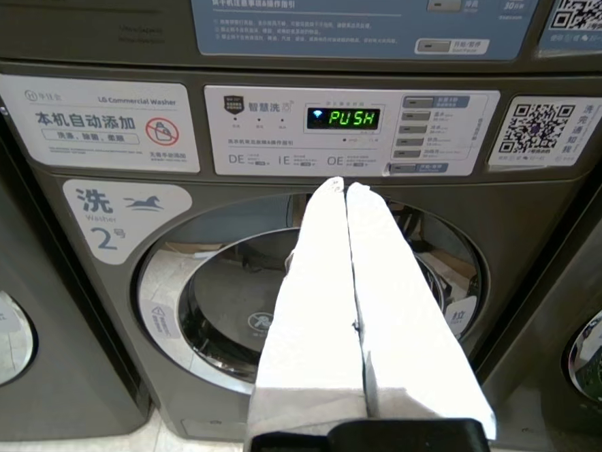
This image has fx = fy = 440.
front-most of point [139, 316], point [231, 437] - Point [139, 316]
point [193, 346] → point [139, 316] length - 102 mm
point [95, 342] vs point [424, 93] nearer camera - Point [424, 93]
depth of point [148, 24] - 364 mm
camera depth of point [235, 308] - 696 mm
